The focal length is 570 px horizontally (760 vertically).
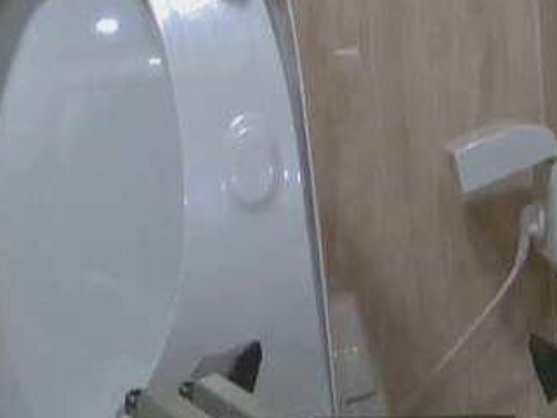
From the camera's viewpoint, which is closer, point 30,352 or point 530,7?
point 30,352

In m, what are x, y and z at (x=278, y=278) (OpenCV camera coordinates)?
(0.002, 0.033, 0.365)

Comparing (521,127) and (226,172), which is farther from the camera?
(521,127)

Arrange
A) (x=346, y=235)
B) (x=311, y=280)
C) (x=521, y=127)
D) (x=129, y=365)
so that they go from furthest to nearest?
(x=346, y=235), (x=521, y=127), (x=129, y=365), (x=311, y=280)

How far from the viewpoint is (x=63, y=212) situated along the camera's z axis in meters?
0.460

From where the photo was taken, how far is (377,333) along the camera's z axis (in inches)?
28.07

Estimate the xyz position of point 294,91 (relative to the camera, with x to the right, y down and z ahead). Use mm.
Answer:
(12, -60, 384)

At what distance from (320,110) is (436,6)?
18.1cm

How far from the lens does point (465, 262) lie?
693mm

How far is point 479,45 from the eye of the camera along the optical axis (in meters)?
0.688

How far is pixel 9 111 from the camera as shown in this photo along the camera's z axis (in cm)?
47.0

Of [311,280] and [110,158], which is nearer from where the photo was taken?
[311,280]

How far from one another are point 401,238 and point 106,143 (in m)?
0.385

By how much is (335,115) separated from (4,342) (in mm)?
410

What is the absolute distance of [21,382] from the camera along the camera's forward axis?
0.458 meters

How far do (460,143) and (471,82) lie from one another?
105mm

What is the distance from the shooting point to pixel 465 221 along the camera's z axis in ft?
2.271

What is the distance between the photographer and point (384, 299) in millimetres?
711

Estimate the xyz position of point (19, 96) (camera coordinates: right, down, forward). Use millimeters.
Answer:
(-195, -66, 470)

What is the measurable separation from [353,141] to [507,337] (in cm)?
27.4

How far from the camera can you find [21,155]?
46.7 centimetres

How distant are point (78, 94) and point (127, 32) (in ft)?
0.170

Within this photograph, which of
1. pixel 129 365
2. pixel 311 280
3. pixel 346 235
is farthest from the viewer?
pixel 346 235
